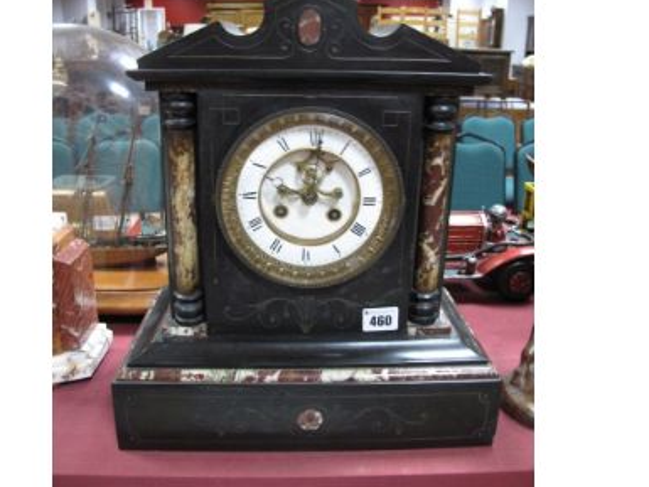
Out of the glass display case and point (x=329, y=155), closest to the camera is point (x=329, y=155).
The black slate mantel clock at (x=305, y=240) lies at a distance from the glass display case at (x=107, y=160) of about 45 cm.
The z-distance from the camera to point (x=69, y=140) is 120 cm.
The segment joining the plinth base at (x=302, y=388) and point (x=331, y=235) has a length of 14 cm.
The picture puts the arched clock top at a depth of 76 cm.
